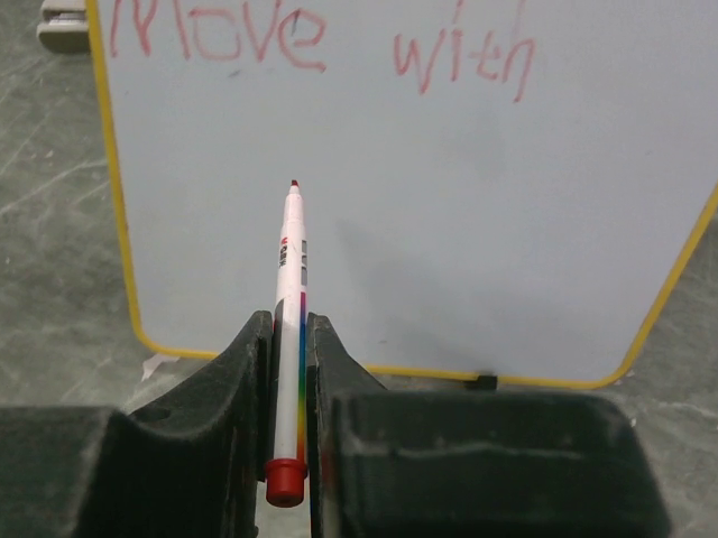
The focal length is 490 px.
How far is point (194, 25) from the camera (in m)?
0.241
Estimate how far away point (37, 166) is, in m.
0.421
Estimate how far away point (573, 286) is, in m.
0.310
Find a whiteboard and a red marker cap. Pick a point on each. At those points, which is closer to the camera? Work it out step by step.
Whiteboard: at (511, 137), depth ≈ 26.3 cm
Red marker cap: at (285, 470), depth ≈ 10.9 cm
Compare the depths: 10.9 < 26.3
Closer to the camera: red marker cap
